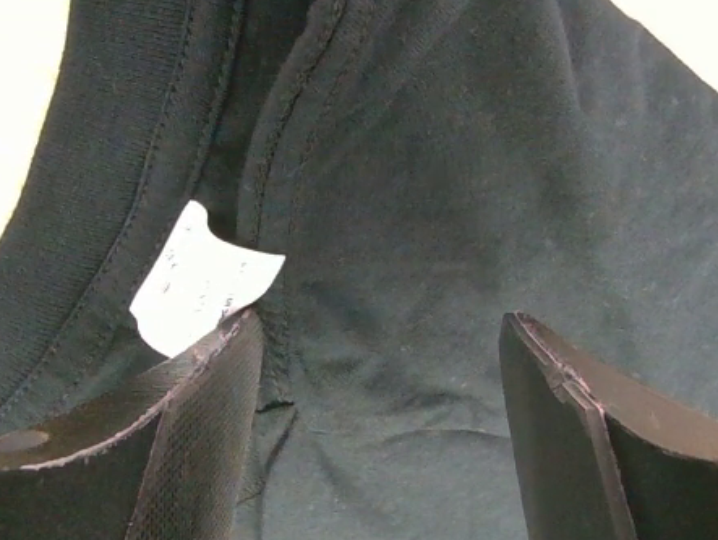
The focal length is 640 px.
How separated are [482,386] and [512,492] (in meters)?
0.06

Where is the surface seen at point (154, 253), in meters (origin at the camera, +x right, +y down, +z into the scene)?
(-0.044, -0.004, 0.141)

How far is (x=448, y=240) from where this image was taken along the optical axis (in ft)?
0.52

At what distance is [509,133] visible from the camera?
147mm

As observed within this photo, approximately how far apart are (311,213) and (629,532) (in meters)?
0.10

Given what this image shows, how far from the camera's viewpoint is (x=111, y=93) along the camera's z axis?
12.4 centimetres

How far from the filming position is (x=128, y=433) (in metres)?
0.08

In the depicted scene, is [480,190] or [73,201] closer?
[73,201]

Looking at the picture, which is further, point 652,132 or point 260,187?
point 652,132

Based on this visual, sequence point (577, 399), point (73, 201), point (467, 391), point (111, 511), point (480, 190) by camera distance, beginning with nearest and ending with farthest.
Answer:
point (111, 511) → point (577, 399) → point (73, 201) → point (480, 190) → point (467, 391)

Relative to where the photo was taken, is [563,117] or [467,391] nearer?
[563,117]

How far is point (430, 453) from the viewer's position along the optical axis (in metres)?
0.20

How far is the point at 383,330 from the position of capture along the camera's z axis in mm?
165

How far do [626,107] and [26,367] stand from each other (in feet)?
0.51

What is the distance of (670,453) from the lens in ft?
0.22

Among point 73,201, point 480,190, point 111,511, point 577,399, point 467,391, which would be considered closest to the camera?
point 111,511

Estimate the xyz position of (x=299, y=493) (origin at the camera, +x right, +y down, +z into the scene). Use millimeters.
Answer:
(-17, 65, 190)

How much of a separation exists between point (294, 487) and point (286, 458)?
0.01 m

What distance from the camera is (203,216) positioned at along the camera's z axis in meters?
0.14

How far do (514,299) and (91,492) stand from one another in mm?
128

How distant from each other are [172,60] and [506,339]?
3.57 inches

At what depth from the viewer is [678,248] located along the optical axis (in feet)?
0.58

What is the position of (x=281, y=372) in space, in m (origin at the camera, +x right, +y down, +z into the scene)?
(-0.020, 0.026, 0.166)
